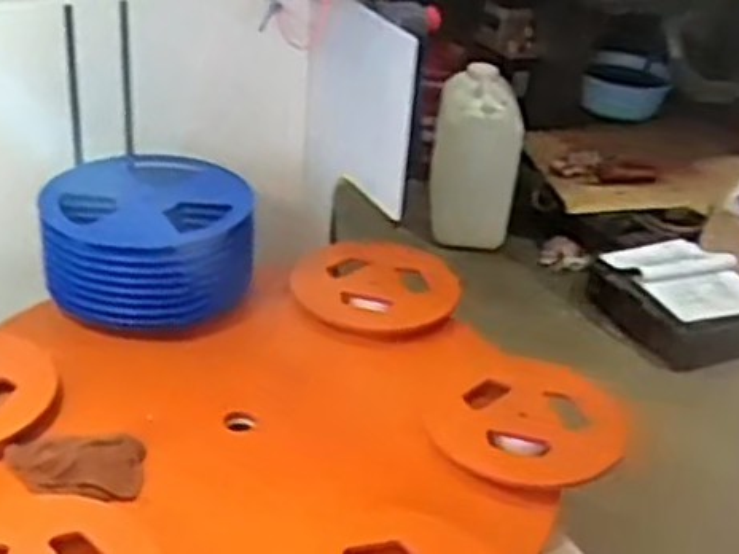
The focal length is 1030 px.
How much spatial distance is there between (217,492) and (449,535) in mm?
302

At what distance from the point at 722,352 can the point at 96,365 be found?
158.7cm

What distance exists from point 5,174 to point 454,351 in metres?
0.863

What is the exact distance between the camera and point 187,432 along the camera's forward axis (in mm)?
1400

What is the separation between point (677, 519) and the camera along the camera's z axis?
6.049ft

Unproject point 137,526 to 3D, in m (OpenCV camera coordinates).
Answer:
(-0.264, 0.284, 1.167)

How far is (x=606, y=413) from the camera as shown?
1.449 metres

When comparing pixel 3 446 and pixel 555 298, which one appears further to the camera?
pixel 555 298

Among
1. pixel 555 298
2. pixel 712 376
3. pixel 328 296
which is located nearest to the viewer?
pixel 328 296

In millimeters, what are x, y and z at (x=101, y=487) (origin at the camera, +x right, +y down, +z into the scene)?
(-327, 257, 1251)

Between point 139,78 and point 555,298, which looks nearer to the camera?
point 139,78

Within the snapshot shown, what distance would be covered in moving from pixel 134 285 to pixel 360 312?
0.350m

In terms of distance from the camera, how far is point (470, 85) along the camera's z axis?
274.3cm

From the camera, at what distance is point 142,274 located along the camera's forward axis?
156.4 centimetres

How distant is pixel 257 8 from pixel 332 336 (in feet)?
2.026

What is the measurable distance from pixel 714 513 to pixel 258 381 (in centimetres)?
92.6

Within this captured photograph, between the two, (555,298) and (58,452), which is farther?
(555,298)

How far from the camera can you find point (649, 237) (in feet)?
9.154

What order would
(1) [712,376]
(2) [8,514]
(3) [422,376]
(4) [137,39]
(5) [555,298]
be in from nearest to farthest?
1. (2) [8,514]
2. (3) [422,376]
3. (4) [137,39]
4. (1) [712,376]
5. (5) [555,298]

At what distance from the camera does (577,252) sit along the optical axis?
2810 mm

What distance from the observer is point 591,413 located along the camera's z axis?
1442 millimetres

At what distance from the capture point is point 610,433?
1.407 metres

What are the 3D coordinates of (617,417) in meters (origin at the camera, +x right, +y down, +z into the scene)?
(0.342, 0.195, 1.426)
